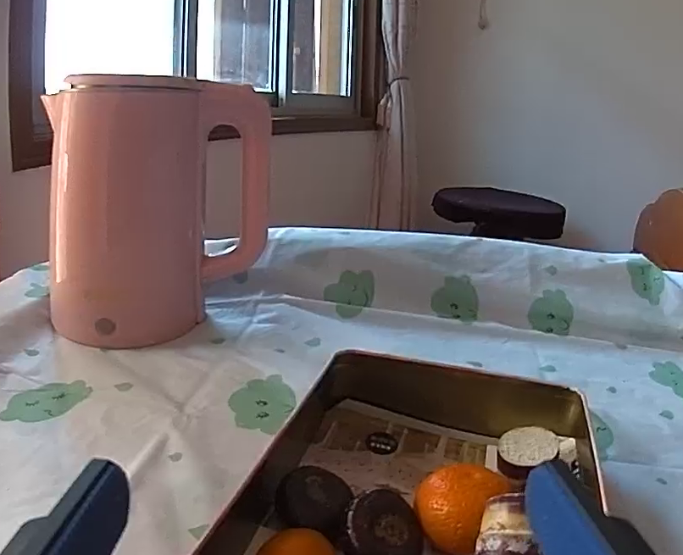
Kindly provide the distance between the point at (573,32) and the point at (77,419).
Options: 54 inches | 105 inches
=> 105 inches
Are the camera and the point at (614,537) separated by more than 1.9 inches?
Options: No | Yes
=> Yes
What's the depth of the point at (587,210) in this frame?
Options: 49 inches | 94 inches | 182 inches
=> 94 inches
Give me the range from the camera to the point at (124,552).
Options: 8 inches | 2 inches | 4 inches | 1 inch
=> 8 inches
